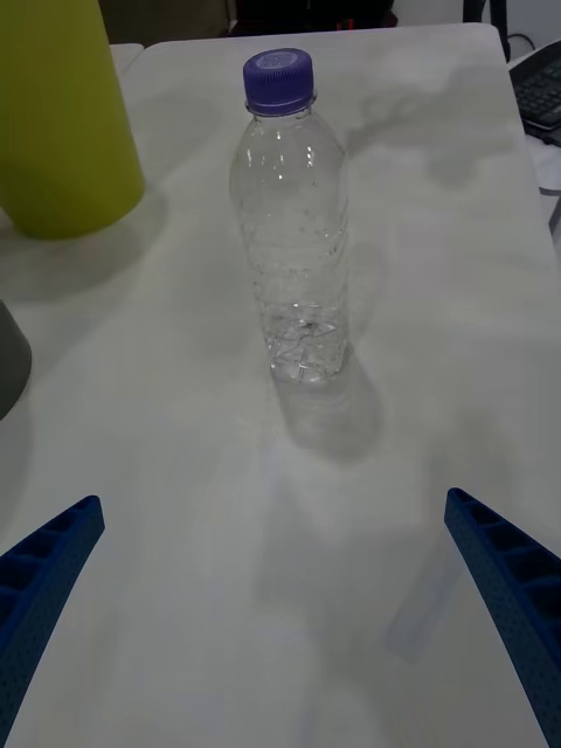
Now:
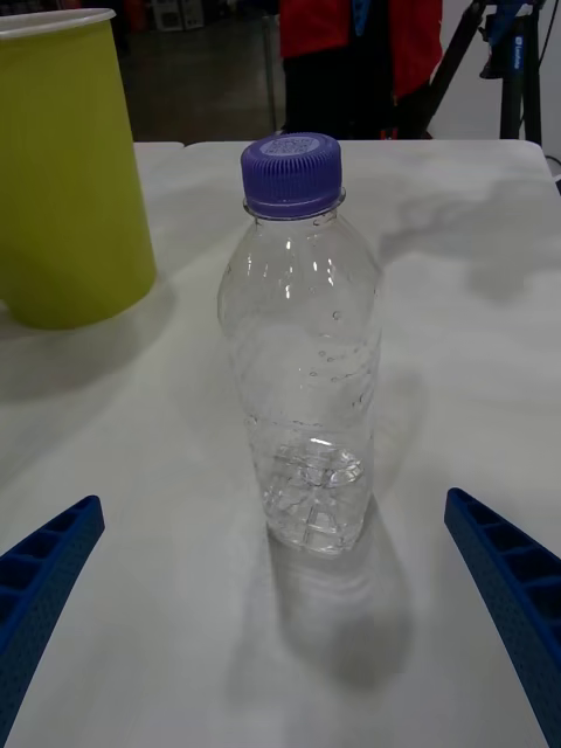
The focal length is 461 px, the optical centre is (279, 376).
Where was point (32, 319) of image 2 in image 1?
[38, 232]
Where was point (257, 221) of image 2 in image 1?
[256, 118]
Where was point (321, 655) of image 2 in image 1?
[318, 444]
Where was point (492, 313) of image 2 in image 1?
[444, 196]
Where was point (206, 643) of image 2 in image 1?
[235, 447]
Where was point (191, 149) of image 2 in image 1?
[153, 50]
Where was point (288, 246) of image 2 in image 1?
[278, 136]
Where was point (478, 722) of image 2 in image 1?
[425, 468]
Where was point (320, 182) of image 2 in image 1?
[299, 87]
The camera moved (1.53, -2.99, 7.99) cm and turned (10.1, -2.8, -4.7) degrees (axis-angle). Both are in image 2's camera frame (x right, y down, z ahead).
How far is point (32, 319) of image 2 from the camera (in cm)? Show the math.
Match in image 1: (38, 232)
Lens distortion: small
With the camera's turn undone = (38, 232) rotated by (-10.1, 2.8, 4.7) degrees = (84, 303)
Disparity in x = 84 - 32 = 52 px
Pixels from centre = 84 - 279 = -195 px
Depth = (focal length × move right - pixels from centre × move ahead) / disparity = (461 × 1.53 - (-195) × 7.99) / 52 = (705.33 - (-1558.05)) / 52 = 2263.38 / 52 = 43.5 cm
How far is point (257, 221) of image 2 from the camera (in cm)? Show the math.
Match in image 1: (256, 118)
Lens distortion: small
With the camera's turn undone = (256, 118) rotated by (-10.1, 2.8, 4.7) degrees = (296, 216)
Disparity in x = 296 - 257 = 39 px
Pixels from centre = 296 - 279 = 17 px
Depth = (focal length × move right - pixels from centre × move ahead) / disparity = (461 × 1.53 - 17 × 7.99) / 39 = (705.33 - 135.83) / 39 = 569.5 / 39 = 14.6 cm
